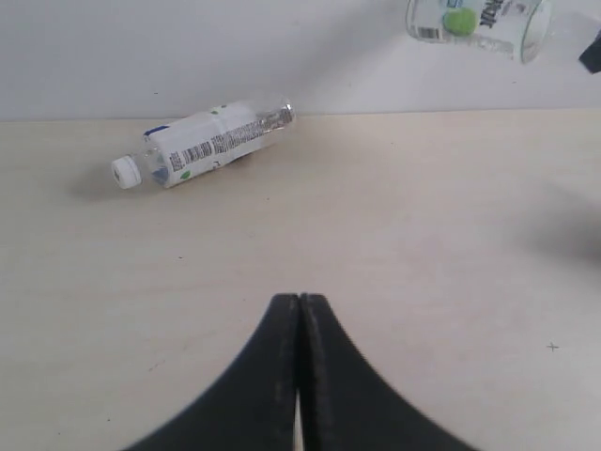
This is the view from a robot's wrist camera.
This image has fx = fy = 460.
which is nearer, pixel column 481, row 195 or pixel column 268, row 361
Pixel column 268, row 361

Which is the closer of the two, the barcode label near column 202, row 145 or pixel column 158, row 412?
Pixel column 158, row 412

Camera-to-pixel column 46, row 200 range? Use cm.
47 cm

